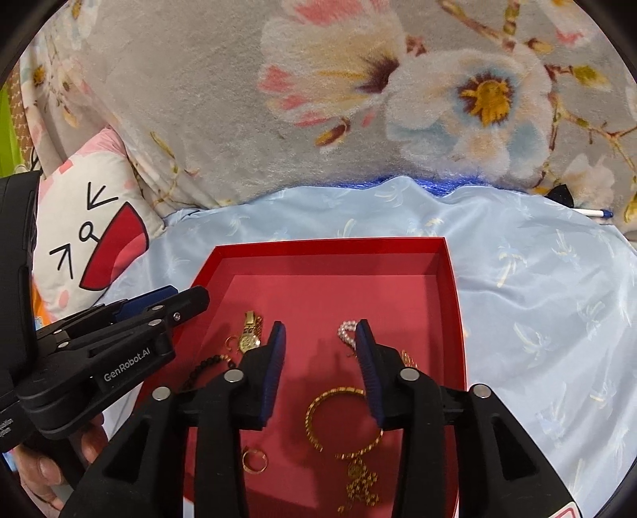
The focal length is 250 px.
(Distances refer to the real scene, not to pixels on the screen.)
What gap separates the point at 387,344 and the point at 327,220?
6.27 inches

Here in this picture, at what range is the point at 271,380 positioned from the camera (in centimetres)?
8.4

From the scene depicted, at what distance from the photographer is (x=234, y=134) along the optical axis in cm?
30.1

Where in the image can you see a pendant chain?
(360, 482)

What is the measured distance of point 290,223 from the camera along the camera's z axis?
1.016ft

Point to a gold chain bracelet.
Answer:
[339,418]

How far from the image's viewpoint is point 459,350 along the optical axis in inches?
5.18

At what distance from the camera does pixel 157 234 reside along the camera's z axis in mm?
412

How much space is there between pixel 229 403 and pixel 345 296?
181mm

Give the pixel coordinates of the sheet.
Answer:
[538,299]

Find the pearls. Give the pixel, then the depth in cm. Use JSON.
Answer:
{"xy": [344, 334], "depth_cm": 20.7}

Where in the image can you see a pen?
(593, 213)

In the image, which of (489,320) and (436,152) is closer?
(489,320)

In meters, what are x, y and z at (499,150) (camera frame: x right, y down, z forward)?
(0.224, -0.147, 0.222)

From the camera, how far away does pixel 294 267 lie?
26.1 centimetres

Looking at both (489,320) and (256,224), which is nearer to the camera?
(489,320)

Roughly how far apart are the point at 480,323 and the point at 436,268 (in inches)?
2.68

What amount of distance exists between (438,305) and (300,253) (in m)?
0.142

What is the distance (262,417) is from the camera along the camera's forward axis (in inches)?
2.57

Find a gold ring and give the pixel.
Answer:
[255,460]

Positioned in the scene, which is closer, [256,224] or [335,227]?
[335,227]

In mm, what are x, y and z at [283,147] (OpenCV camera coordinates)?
(-51, -167, 311)

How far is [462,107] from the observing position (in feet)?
0.643
